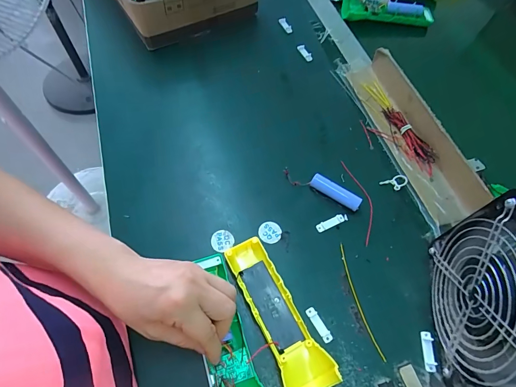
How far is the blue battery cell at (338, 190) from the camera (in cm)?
40.7
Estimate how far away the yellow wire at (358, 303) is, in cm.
35.9
